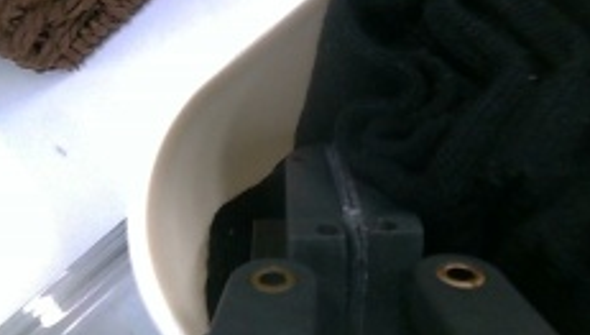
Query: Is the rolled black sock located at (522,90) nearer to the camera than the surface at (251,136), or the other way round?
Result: In the depth comparison of the surface at (251,136) and the rolled black sock located at (522,90), the closer one is the rolled black sock located at (522,90).
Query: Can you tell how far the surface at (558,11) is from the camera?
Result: Measured from the camera, the surface at (558,11) is 76 mm away.
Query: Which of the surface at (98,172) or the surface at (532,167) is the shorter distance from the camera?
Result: In the depth comparison of the surface at (98,172) and the surface at (532,167), the closer one is the surface at (532,167).
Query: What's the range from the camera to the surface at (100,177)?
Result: Along the camera's viewing axis, the surface at (100,177) is 170 mm out.
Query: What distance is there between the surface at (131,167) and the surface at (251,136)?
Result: Measured point to point, the surface at (131,167) and the surface at (251,136) are 80 mm apart.
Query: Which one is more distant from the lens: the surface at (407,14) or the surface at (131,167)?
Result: Depth comparison of the surface at (407,14) and the surface at (131,167): the farther is the surface at (131,167).
